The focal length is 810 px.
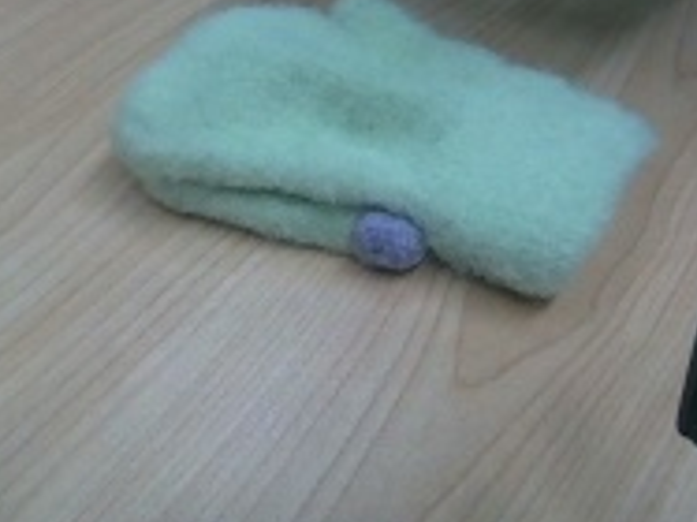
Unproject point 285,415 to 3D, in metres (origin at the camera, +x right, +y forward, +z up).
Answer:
(-0.012, 0.151, -0.029)

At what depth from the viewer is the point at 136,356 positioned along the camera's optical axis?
6.26 inches

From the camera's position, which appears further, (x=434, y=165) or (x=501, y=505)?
(x=434, y=165)

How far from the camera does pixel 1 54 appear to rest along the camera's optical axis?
0.809 ft

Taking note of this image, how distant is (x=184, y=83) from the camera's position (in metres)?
0.187

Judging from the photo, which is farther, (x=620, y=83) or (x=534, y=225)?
(x=620, y=83)

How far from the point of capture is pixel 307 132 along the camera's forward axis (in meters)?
0.183

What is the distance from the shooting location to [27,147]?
210 mm

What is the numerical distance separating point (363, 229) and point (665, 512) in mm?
75

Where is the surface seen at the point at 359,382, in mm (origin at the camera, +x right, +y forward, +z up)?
(1, 157, -23)

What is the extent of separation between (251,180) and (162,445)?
0.063 metres

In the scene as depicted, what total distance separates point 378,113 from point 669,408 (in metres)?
0.086

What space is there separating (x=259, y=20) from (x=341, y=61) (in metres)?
0.023

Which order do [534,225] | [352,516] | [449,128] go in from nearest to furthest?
[352,516], [534,225], [449,128]

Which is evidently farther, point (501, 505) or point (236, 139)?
point (236, 139)

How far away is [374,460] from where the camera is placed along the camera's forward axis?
0.475ft

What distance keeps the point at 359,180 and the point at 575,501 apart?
74mm

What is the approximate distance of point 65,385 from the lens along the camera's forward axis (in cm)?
15.3

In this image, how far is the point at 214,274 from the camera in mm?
177

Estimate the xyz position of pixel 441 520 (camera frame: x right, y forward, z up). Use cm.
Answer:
(1.5, 13.8, -4.2)

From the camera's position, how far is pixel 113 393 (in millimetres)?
152

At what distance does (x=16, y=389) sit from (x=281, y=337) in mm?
54

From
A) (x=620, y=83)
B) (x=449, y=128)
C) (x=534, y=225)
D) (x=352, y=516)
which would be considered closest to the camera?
(x=352, y=516)
